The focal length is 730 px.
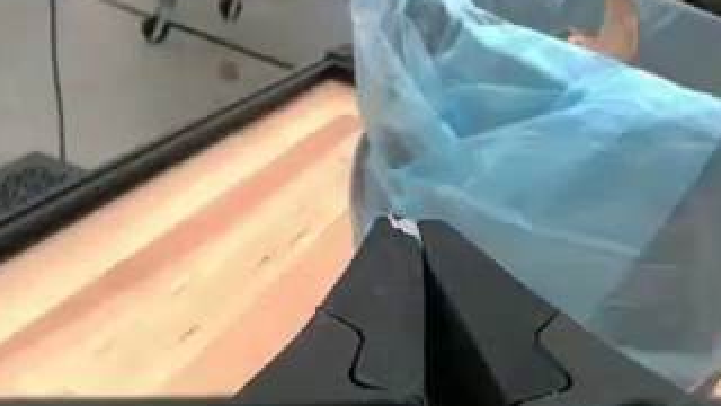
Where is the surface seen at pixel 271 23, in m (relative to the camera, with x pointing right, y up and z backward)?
(-0.446, 0.896, -3.585)

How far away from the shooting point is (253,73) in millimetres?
3023

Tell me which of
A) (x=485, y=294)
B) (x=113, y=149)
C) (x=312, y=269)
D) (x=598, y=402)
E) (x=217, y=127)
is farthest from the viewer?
(x=113, y=149)

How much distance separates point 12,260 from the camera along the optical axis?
46.1cm

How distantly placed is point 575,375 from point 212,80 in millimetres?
2925

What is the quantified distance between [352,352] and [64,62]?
299.3cm

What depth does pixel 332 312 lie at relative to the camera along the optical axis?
0.075 m

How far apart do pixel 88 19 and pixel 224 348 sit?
10.298 feet

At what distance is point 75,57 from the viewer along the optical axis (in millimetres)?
2836

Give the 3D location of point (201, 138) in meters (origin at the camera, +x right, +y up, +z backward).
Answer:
(-0.137, 0.056, -0.626)

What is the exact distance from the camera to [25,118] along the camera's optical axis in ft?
7.816

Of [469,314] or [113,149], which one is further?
[113,149]

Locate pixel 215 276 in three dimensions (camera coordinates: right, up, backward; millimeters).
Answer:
(-95, -47, -486)

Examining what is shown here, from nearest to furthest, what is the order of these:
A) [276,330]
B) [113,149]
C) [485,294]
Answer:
[485,294], [276,330], [113,149]

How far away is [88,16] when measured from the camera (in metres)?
3.211

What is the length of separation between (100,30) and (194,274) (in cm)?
292.5

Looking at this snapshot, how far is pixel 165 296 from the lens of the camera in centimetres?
46.2

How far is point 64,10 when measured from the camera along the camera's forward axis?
3234mm

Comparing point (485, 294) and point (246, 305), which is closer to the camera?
point (485, 294)

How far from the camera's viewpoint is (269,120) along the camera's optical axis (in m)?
0.702

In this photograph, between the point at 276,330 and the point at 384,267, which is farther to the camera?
the point at 276,330

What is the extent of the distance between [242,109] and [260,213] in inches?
6.32
